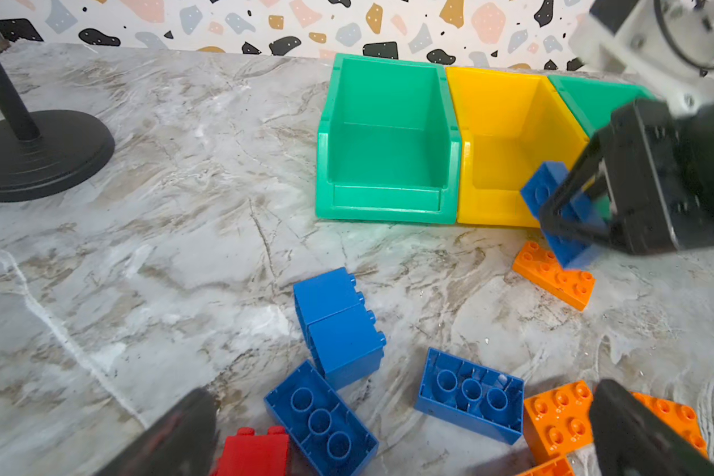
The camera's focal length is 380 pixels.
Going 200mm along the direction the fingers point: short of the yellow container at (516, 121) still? yep
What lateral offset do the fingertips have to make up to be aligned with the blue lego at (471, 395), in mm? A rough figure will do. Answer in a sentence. With respect to the gripper tips, the lateral displacement of the blue lego at (471, 395) is 44mm to the right.
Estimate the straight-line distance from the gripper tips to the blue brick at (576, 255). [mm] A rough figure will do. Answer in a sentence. The separation between the fingertips and the blue brick at (576, 255) measures 192mm.
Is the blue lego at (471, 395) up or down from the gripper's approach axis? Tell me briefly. Shift down.
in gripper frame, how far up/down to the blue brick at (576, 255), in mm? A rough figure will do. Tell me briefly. Go 62mm down.
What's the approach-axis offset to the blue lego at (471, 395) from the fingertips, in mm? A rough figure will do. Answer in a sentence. In the gripper's forward direction, the gap from the tips to the blue lego at (471, 395) measures 98mm.
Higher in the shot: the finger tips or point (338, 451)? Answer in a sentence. In the shot, the finger tips appear higher than point (338, 451).
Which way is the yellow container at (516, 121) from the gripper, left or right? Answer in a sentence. Relative to the end effector, the yellow container at (516, 121) falls on the right.
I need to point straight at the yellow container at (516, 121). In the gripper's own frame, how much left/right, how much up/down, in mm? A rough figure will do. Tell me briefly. It's 141mm to the right and 55mm down.
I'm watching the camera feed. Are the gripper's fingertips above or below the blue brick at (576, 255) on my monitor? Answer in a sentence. In the shot, the gripper's fingertips are below the blue brick at (576, 255).
